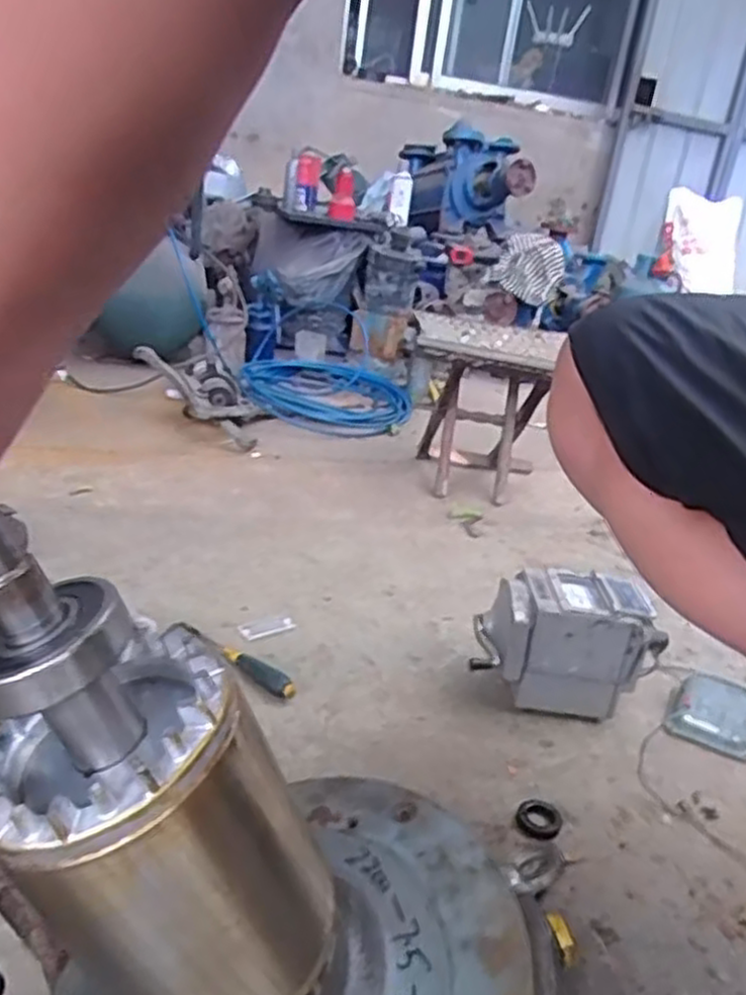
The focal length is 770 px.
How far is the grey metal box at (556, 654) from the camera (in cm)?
84.4
